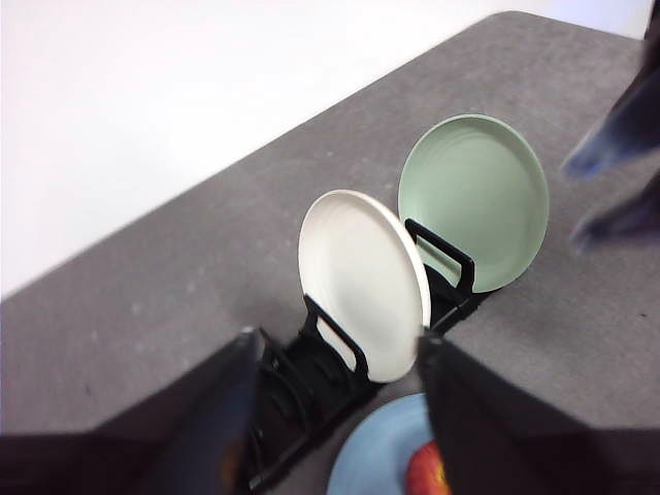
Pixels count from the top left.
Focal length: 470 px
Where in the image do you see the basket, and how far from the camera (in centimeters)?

basket not found

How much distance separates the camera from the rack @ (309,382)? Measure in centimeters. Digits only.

52.5

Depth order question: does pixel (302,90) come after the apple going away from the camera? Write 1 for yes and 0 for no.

1

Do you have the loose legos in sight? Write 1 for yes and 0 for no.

0

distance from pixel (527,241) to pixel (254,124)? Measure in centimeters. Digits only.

55.7

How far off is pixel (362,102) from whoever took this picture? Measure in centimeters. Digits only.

92.9

